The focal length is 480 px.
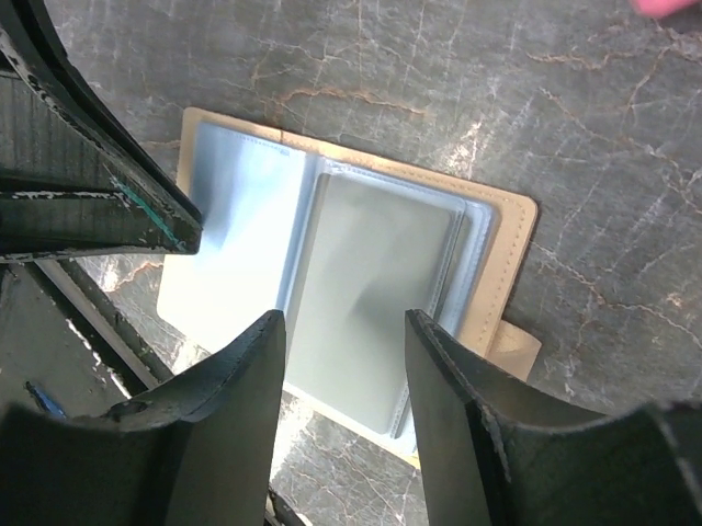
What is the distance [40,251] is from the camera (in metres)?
0.168

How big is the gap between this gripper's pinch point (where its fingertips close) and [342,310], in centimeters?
3.1

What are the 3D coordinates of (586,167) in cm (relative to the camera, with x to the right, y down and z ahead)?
(7.0, -2.9, 14.2)

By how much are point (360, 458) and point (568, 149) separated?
0.139m

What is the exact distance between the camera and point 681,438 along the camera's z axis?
32mm

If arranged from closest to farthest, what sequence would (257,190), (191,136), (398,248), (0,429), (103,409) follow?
(0,429), (398,248), (257,190), (191,136), (103,409)

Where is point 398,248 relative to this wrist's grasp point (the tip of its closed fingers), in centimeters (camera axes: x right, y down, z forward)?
(1.8, -2.3, 1.6)

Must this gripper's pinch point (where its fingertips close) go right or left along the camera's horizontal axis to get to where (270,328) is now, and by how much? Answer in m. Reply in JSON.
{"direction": "left", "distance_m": 0.019}

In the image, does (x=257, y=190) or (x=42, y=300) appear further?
(x=42, y=300)

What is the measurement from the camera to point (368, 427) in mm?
184

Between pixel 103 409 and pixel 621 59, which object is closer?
pixel 621 59

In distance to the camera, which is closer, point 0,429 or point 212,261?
point 0,429

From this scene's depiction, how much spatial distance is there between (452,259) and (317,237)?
5.3 cm

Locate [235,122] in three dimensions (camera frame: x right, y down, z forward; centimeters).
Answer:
(-5.0, -6.0, 20.2)

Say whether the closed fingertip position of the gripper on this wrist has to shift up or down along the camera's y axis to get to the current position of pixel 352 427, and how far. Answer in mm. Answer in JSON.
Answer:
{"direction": "down", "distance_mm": 48}

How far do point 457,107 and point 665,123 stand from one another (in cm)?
6.0

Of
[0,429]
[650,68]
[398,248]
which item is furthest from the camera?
[398,248]

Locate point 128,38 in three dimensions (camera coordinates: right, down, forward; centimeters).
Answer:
(-11.1, -11.2, 23.4)

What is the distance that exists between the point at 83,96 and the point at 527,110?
0.154 meters

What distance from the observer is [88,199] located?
17.1 cm

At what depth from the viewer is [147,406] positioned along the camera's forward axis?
74mm

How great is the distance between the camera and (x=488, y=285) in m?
0.157

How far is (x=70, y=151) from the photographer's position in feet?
0.525

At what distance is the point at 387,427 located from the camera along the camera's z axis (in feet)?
0.590

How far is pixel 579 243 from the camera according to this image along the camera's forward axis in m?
0.145

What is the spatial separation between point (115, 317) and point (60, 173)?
0.124 metres

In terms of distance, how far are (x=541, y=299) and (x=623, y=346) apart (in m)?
0.027
